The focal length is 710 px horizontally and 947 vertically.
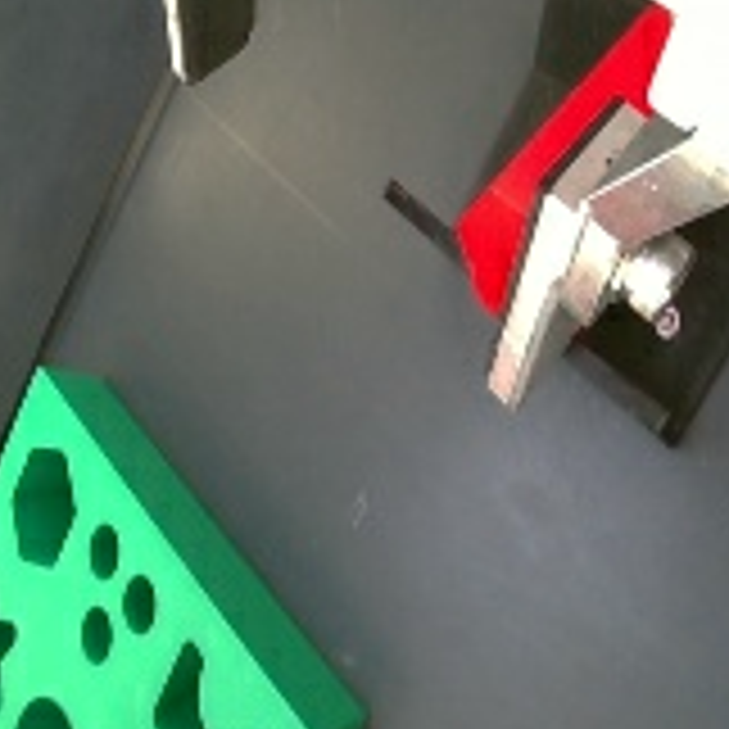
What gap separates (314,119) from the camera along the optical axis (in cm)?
38.8

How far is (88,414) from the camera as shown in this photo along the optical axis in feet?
1.281

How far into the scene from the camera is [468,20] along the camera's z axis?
13.94 inches

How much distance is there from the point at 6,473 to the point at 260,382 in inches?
6.16

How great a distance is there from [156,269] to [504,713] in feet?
0.885

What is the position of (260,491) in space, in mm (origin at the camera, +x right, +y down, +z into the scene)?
(-56, 51, 381)

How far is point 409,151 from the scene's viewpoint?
361mm

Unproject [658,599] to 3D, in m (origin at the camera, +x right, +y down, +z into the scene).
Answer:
(0.116, 0.070, 0.295)

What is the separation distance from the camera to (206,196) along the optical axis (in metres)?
0.416

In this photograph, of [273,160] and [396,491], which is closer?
[396,491]

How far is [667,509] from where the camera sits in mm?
296

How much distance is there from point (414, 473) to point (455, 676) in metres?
0.071

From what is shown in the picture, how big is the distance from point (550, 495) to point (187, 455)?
0.202 meters

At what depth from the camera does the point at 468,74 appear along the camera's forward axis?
35.1 cm

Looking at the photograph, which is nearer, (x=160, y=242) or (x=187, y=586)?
(x=187, y=586)

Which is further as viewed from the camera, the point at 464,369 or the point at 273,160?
the point at 273,160

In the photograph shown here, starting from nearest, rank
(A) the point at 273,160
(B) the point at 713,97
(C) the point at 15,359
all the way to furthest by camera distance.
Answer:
(B) the point at 713,97
(A) the point at 273,160
(C) the point at 15,359

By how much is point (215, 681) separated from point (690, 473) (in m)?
0.213

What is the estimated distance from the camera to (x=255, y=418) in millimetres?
386

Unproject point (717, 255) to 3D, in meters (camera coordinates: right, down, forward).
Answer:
(0.139, -0.033, 0.291)

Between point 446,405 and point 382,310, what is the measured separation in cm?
4.9

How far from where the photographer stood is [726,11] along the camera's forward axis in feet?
0.231

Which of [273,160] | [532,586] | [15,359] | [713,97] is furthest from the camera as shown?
[15,359]
